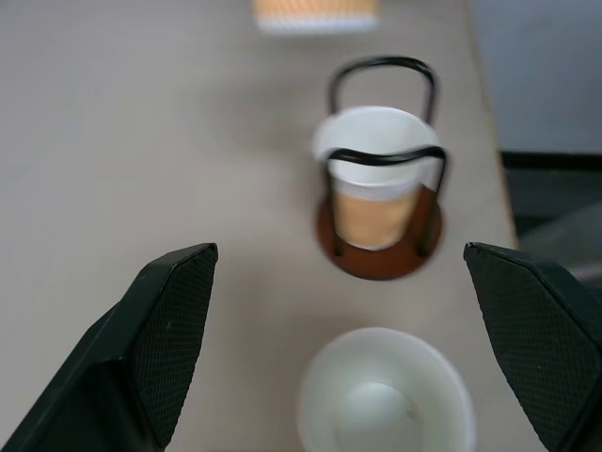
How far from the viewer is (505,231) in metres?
0.294

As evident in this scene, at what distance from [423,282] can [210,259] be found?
0.223 metres

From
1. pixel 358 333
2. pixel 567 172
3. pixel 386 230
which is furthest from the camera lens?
pixel 567 172

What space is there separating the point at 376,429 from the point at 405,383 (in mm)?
44

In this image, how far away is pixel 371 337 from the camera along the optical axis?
19.0 centimetres

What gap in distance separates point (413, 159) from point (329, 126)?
0.244 ft

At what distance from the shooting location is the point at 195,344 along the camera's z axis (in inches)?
3.33

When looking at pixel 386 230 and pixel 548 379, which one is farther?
pixel 386 230

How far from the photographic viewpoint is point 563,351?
0.213ft

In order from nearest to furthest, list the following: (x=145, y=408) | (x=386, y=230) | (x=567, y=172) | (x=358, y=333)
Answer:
1. (x=145, y=408)
2. (x=358, y=333)
3. (x=386, y=230)
4. (x=567, y=172)

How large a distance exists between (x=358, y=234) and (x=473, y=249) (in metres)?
0.174

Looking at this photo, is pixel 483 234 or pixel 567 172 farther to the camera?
pixel 567 172

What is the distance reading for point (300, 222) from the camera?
32.7cm

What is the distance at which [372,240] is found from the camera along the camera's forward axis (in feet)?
0.921

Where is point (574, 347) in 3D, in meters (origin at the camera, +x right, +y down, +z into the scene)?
(0.046, 0.020, 0.062)

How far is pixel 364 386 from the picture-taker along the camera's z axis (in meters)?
0.234

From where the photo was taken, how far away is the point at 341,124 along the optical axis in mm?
250

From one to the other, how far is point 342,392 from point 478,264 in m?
0.166

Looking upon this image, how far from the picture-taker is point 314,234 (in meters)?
0.320

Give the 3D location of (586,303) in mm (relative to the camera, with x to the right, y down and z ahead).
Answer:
(51, 14, 66)

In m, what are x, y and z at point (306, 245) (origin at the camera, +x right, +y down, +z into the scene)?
(0.004, 0.015, 0.315)
